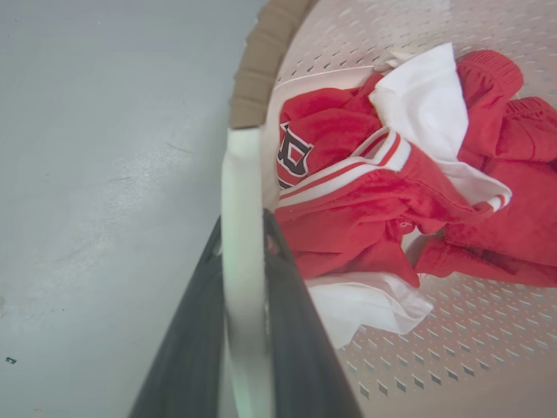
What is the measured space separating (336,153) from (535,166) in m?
0.15

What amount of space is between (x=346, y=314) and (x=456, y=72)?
0.601 ft

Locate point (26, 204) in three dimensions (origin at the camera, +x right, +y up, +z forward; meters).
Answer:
(-0.226, 0.004, 0.235)

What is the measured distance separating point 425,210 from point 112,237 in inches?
10.42

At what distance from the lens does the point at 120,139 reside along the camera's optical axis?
242 mm

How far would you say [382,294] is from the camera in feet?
0.67

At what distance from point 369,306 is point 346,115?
137 millimetres

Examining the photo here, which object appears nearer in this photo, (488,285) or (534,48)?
(534,48)

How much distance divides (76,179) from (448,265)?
34.7cm

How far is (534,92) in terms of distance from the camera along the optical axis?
22.6 cm

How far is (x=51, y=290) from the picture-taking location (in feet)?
0.81

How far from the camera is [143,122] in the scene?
0.799ft

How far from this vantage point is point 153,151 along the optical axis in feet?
0.82

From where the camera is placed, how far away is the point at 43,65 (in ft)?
0.72

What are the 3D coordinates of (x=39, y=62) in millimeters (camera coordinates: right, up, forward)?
(-205, 126, 219)

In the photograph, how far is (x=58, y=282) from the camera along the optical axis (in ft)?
0.81

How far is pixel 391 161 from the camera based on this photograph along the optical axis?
18.8 centimetres

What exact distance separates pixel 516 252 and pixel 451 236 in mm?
47

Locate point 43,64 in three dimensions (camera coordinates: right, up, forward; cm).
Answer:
(-20.2, 12.5, 22.0)

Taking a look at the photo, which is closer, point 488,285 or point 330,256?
point 330,256
